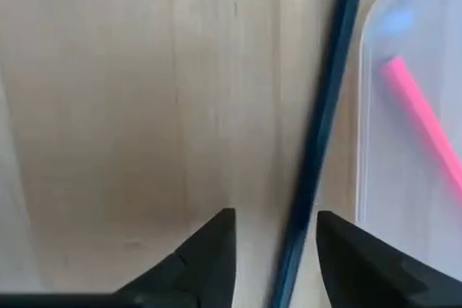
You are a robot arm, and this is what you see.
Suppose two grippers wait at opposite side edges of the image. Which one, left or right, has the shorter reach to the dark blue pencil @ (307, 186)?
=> Right.
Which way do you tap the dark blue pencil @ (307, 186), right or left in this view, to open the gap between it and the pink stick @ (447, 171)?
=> Left.
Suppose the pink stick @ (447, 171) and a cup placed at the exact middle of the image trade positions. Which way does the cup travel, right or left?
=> Right.
